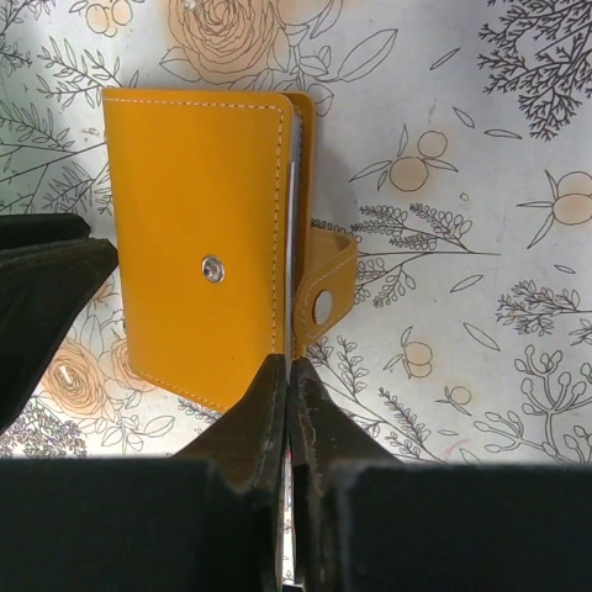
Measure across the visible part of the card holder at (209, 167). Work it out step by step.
True size ~ 7.9 cm
Edges: (120, 254), (340, 233)
Size in the image = sqrt((340 - 120)**2 + (254 - 233)**2) = 221 px
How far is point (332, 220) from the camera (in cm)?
17.7
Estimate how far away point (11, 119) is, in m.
0.21
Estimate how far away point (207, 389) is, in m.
0.19
